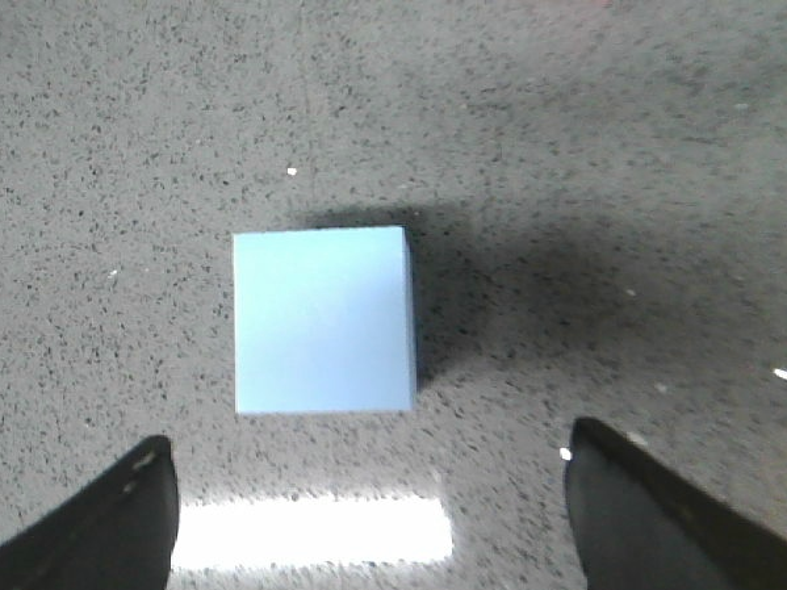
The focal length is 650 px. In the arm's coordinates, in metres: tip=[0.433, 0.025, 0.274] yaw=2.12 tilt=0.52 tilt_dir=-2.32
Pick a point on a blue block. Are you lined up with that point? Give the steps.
Blue block: at (322, 296)
Where the gripper would land: (438, 428)
Offset right in the picture ~ -0.034 m
Offset up in the picture ~ 0.049 m
Picture right, in the arm's axes = (cos(yaw), sin(yaw)) = (cos(2.12), sin(2.12)) = (-0.522, 0.853)
Picture up, in the arm's axes = (-sin(yaw), cos(yaw)) = (-0.853, -0.522)
Move = offset right * picture right + offset up * picture up = -0.034 * (-0.522, 0.853) + 0.049 * (-0.853, -0.522) = (-0.024, -0.055) m
Goal = tip + move = (0.433, 0.025) + (-0.024, -0.055) = (0.409, -0.030) m
Distance to move = sqrt((-0.024)**2 + (-0.055)**2) = 0.060 m
Lined up (within 0.02 m)? 0.060 >= 0.02, so no
